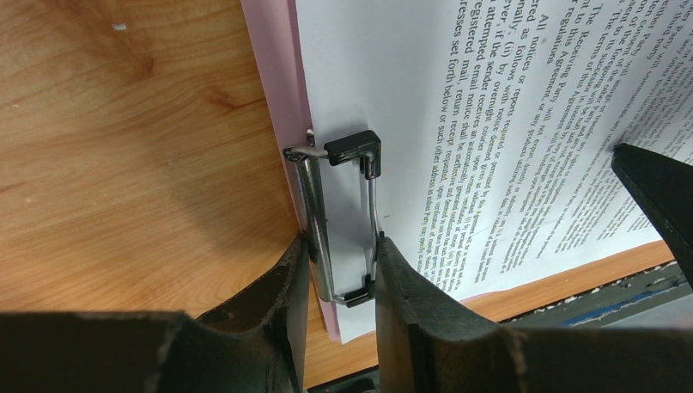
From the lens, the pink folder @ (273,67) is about 9.3 centimetres away.
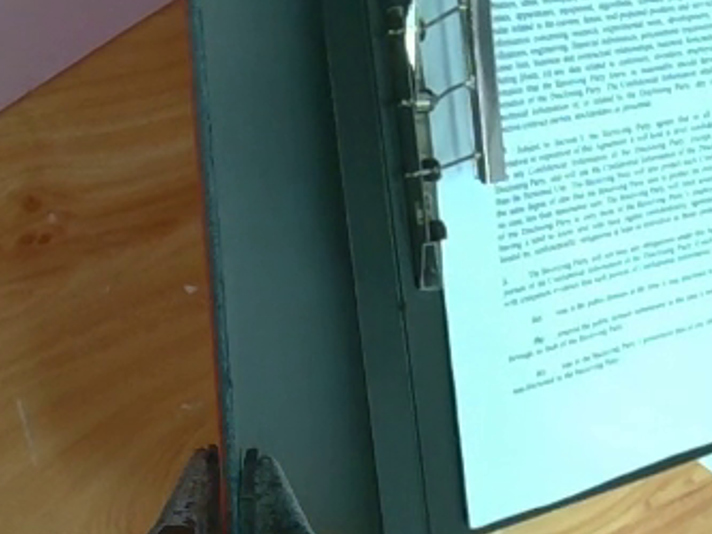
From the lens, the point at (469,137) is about 34.5 centimetres away.
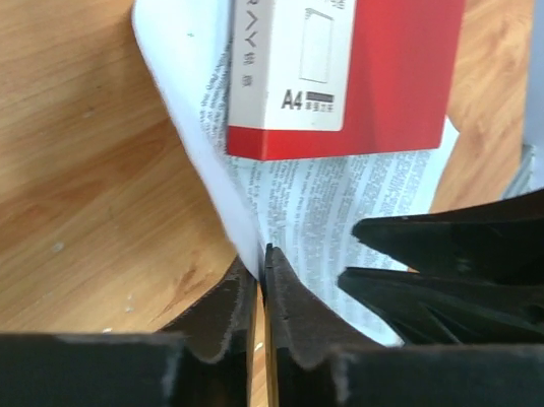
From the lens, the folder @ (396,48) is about 23.8 centimetres away.
